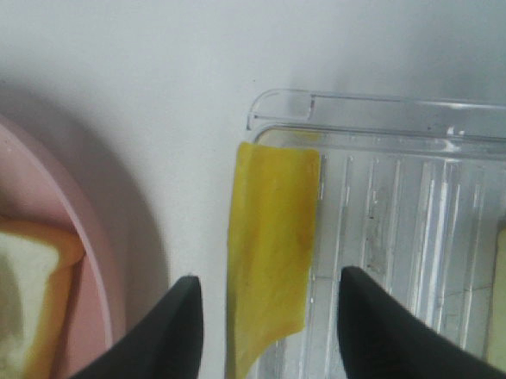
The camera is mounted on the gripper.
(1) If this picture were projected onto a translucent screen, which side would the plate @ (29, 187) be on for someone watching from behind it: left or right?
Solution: right
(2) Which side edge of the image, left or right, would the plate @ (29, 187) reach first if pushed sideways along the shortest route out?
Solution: left
